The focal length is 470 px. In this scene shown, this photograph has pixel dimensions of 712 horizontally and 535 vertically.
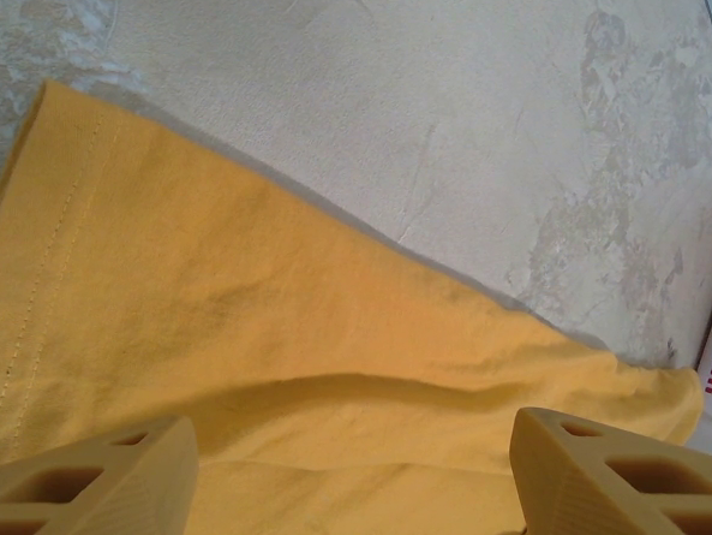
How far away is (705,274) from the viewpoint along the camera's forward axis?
529 millimetres

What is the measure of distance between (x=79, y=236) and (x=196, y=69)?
0.233 ft

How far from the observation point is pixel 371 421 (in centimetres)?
22.8

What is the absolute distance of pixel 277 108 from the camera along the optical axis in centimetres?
18.7

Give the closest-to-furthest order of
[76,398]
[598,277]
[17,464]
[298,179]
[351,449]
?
[17,464] → [76,398] → [298,179] → [351,449] → [598,277]

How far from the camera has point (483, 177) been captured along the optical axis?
0.889 ft

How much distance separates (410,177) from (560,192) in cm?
14.2

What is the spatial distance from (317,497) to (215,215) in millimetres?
144

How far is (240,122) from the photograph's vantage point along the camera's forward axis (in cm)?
17.9

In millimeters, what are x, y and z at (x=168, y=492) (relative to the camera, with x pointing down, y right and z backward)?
(40, -33, -82)

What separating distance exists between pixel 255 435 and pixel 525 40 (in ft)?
0.857

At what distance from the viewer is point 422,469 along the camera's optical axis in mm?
272

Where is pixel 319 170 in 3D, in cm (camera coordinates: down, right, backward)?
(-4.2, -1.6, -20.3)

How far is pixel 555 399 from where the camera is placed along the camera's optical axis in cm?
34.1

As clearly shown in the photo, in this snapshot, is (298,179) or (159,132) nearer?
(159,132)

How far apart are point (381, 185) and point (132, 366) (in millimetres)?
133

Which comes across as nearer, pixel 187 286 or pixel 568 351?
pixel 187 286

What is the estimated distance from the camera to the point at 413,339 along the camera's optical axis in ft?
0.803

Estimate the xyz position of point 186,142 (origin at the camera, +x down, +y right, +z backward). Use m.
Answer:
(-0.045, -0.061, -0.166)

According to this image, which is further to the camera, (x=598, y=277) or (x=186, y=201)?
(x=598, y=277)

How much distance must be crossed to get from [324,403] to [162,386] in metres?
0.071

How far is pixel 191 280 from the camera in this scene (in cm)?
17.3

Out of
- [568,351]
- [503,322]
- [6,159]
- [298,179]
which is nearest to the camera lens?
[6,159]
